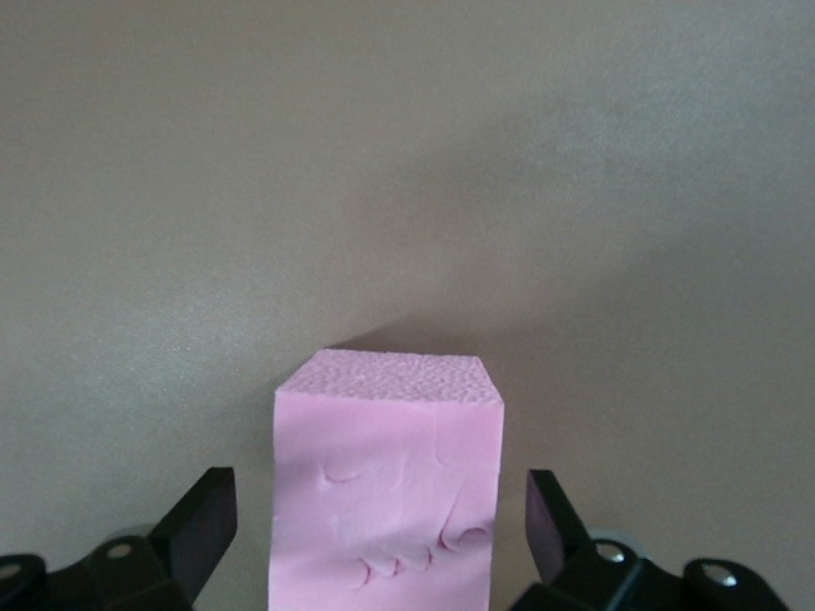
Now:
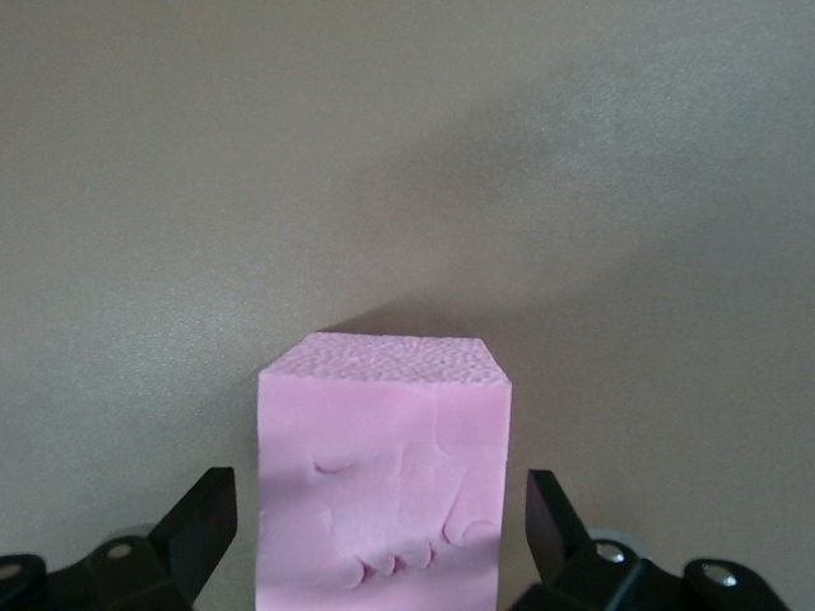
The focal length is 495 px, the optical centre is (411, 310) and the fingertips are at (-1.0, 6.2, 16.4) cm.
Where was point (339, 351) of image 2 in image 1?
[347, 369]
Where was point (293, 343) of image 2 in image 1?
[303, 359]
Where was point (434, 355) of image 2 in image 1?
[435, 374]
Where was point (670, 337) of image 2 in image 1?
[656, 358]
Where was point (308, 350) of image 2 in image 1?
[318, 368]
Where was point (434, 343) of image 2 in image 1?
[435, 361]
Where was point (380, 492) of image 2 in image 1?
[384, 500]
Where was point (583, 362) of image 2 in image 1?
[574, 380]
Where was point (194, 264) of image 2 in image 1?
[211, 283]
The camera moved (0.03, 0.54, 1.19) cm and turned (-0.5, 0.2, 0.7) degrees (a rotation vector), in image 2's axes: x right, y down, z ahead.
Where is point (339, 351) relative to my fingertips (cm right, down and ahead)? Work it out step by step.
In image 1: (347, 369)
Lens distortion: small
With the camera's turn undone = (347, 369) rotated by (0.5, -0.2, -0.7) degrees = (346, 365)
Shift in y = 365 − 351 = 14 px
Pixels from centre = 365 − 310 = 55 px
Depth = (focal length × move down − pixels from centre × move ahead) / shift = (495 × 0.54 − 55 × 1.19) / 14 = (267.3 − 65.45) / 14 = 201.85 / 14 = 14.4 cm
Right of the camera = (x − centre x) × depth / focal length = (339 − 411) × 14.4 / 495 = -2.1 cm
Down from the camera = (y − centre y) × depth / focal length = (351 − 310) × 14.4 / 495 = 1.2 cm
From the fingertips = (right, down, depth) − fingertips = (-2.1, 1.2, 14.4) − (-1.0, 6.2, 16.4) = (-1.1, -5.0, -2.0) cm
Between the fingers? no
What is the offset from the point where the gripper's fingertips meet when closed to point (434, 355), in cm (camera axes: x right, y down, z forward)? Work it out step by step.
In image 1: (435, 374)
Lens distortion: small
With the camera's turn undone = (435, 374) rotated by (0.5, -0.2, -0.7) degrees = (434, 369)
Shift in y = 369 − 355 = 14 px
Pixels from centre = 369 − 310 = 59 px
Depth = (focal length × move down − pixels from centre × move ahead) / shift = (495 × 0.54 − 59 × 1.19) / 14 = (267.3 − 70.21) / 14 = 197.09 / 14 = 14.1 cm
Right of the camera = (x − centre x) × depth / focal length = (434 − 411) × 14.1 / 495 = 0.7 cm
Down from the camera = (y − centre y) × depth / focal length = (355 − 310) × 14.1 / 495 = 1.3 cm
From the fingertips = (right, down, depth) − fingertips = (0.7, 1.3, 14.1) − (-1.0, 6.2, 16.4) = (1.7, -4.9, -2.3) cm
Between the fingers? no
